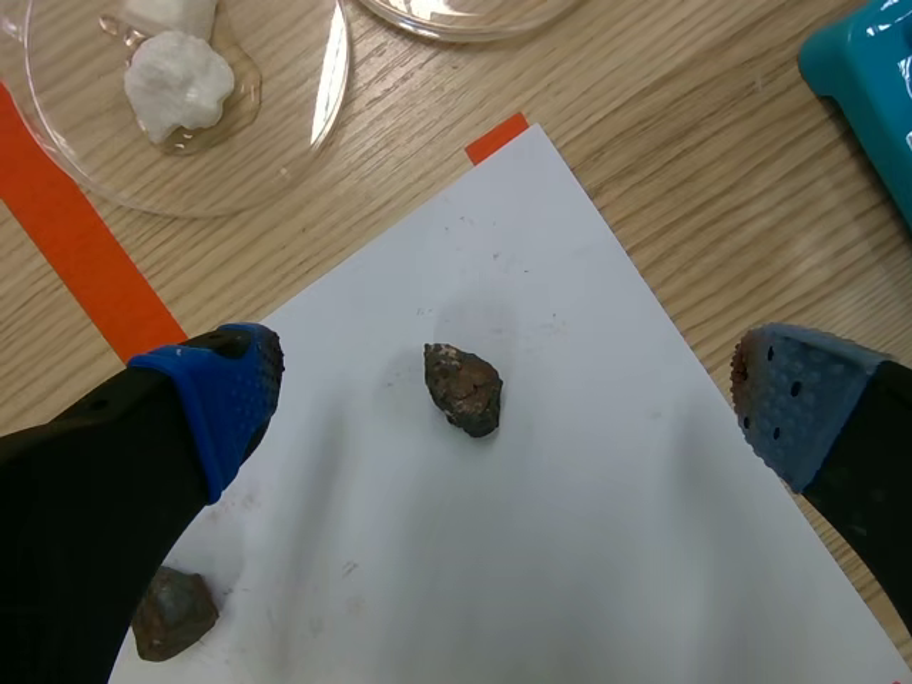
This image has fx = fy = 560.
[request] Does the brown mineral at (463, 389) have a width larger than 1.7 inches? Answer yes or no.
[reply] No
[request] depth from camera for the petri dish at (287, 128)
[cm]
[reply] 15.7 centimeters
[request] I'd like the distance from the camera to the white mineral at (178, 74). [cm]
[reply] 14.2 centimeters
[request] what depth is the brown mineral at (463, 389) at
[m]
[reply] 0.144 meters
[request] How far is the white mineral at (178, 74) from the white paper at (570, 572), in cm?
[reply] 17.3 centimeters
